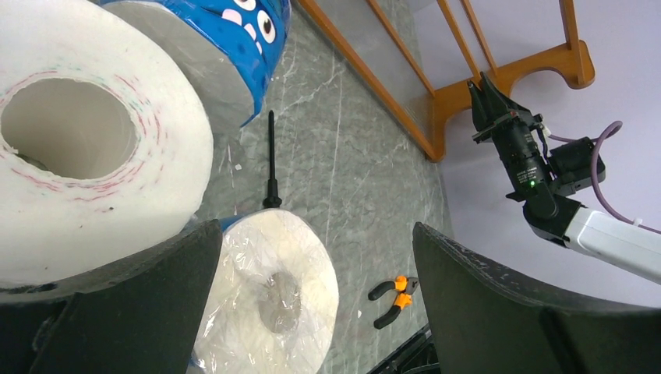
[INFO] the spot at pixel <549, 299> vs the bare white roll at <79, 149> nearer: the spot at pixel <549, 299>
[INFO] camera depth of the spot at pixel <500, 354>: 2.9 inches
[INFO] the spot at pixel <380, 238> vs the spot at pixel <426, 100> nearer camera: the spot at pixel <380, 238>
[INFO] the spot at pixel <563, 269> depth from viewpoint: 26.1 inches
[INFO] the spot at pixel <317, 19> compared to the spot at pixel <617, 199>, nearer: the spot at pixel <317, 19>
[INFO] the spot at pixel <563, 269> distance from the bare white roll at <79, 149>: 31.3 inches
